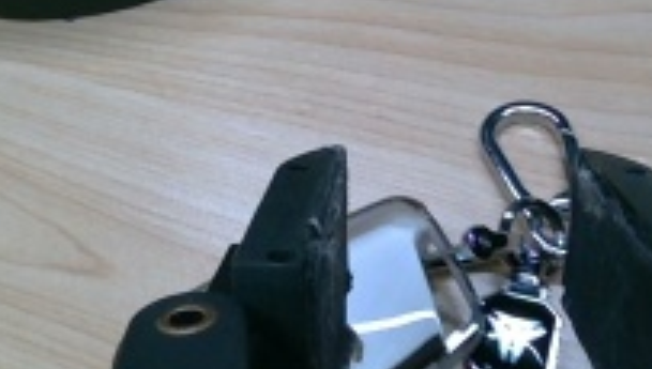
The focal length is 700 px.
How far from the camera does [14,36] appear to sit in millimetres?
214

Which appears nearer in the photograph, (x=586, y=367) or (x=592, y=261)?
(x=592, y=261)

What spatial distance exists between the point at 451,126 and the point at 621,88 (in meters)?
0.04

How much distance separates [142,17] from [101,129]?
0.04m

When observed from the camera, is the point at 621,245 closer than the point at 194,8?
Yes

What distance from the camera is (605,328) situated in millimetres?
84

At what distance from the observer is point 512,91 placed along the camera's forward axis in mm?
173

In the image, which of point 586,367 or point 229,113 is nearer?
point 586,367

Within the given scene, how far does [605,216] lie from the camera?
0.278 feet

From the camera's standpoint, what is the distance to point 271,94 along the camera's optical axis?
7.27 inches

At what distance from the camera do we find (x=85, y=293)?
159 mm

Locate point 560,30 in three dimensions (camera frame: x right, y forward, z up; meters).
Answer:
(0.064, 0.182, 0.042)

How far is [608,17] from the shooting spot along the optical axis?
0.598 ft

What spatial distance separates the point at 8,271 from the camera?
0.17 metres

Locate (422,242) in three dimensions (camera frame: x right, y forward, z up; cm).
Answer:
(1.9, 13.6, -1.1)

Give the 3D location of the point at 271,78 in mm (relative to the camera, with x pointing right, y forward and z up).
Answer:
(-14, 188, 28)

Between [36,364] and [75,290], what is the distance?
0.056 feet

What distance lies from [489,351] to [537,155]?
0.05 metres

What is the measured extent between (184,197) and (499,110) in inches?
3.07

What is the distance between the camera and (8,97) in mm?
199

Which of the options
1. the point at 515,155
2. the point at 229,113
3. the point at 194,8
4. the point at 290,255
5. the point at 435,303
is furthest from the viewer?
the point at 194,8

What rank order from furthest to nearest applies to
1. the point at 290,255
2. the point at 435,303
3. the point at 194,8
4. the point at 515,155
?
1. the point at 194,8
2. the point at 515,155
3. the point at 435,303
4. the point at 290,255

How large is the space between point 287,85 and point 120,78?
47 millimetres
